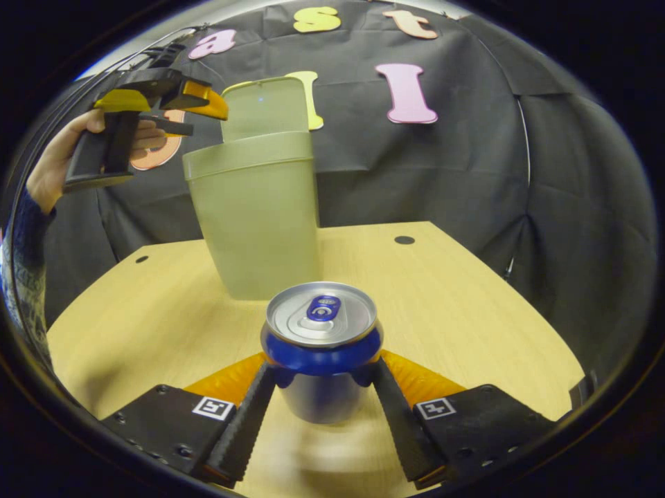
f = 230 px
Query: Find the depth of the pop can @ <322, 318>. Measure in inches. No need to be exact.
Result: 4 inches
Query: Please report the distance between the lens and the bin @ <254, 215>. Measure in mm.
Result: 303 millimeters
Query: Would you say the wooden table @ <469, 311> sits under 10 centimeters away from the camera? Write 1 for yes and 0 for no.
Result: 0
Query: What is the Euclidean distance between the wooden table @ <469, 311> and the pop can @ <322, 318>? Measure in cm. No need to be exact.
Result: 31 centimeters
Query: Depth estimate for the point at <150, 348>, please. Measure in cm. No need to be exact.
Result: 23 centimeters
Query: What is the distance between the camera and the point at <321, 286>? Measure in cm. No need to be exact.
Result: 13 centimeters
